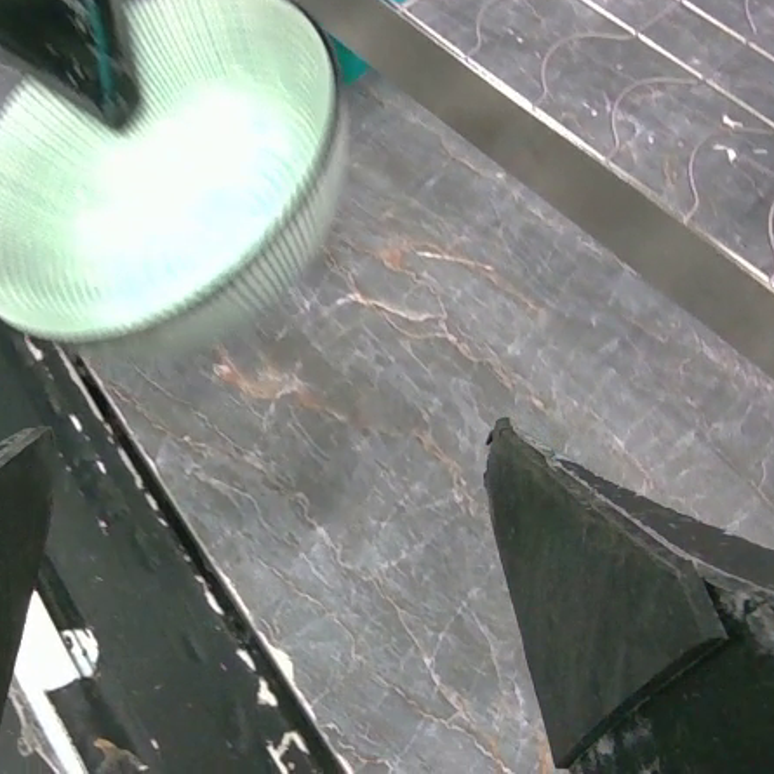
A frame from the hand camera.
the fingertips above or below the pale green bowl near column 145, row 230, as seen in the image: below
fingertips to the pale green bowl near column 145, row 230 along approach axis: 9 cm
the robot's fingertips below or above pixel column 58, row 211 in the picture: below
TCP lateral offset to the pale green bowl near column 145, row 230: left: 4 cm
